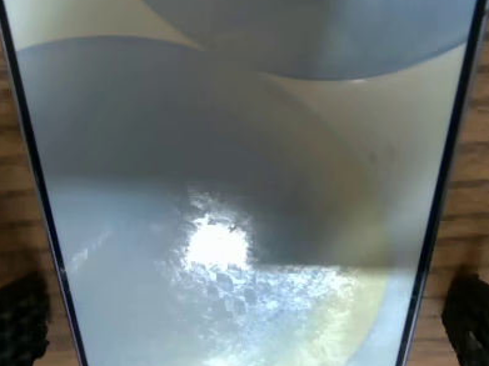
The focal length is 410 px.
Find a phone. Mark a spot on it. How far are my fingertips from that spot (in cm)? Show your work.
Where the fingertips would meet: at (234, 300), depth ≈ 9.5 cm
Phone: at (241, 64), depth ≈ 7.3 cm
Forward = object depth − fingertip depth = 7.3 − 9.5 = -2.2 cm
Right of the fingertips ≈ 0.2 cm
Down from the fingertips ≈ -5.0 cm
Distance = √(forward² + right² + down²) = √((-2.2)² + 0.2² + (-5.0)²) = 5.5 cm
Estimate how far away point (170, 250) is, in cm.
8.7
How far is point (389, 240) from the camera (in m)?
0.09
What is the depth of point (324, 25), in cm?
7.0
